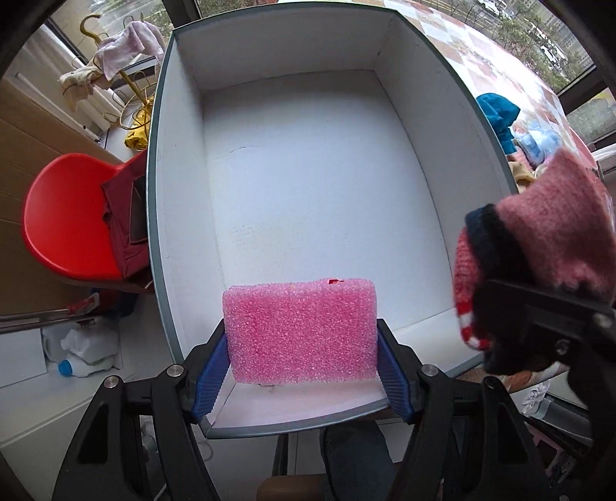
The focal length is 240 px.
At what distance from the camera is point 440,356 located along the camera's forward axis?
112 mm

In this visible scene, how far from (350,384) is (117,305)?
2.720 feet

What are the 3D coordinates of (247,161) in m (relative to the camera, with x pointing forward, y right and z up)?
(0.189, -0.047, 0.089)

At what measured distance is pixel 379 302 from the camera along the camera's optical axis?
0.598 feet

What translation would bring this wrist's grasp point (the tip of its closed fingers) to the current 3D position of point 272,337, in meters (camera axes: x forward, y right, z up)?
(-0.032, -0.012, 0.003)

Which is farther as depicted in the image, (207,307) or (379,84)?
(379,84)

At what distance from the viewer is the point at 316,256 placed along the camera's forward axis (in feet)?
0.60

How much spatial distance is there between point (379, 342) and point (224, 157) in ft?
0.62

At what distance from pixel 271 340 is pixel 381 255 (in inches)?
4.83

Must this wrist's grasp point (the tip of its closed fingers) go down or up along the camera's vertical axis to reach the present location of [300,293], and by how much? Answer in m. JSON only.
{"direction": "up", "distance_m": 0.022}

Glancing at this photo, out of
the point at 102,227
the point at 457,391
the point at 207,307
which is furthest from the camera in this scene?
the point at 102,227

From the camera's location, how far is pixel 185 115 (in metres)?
0.14

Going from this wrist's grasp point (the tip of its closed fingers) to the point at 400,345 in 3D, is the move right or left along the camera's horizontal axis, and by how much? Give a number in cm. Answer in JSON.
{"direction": "right", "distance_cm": 4.2}

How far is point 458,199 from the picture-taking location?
146 millimetres

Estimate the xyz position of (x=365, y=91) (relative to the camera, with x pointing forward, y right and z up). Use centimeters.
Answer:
(19.8, 6.7, 18.2)

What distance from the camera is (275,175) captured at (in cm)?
18.9

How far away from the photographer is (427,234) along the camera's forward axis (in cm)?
18.8

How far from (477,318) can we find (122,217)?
0.60 meters

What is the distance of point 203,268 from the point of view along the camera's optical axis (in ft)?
0.48

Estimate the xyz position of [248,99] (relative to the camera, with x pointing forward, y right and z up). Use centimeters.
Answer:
(19.4, -5.4, 16.6)

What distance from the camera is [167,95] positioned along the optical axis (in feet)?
0.36

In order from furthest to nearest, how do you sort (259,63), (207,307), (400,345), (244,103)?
(244,103) > (259,63) > (207,307) > (400,345)

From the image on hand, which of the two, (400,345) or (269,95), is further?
(269,95)

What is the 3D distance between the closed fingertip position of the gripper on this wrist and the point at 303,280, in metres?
0.06

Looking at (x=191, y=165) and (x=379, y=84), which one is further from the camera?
(x=379, y=84)

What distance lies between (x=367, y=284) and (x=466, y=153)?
0.12 metres

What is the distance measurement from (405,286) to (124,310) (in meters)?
0.88
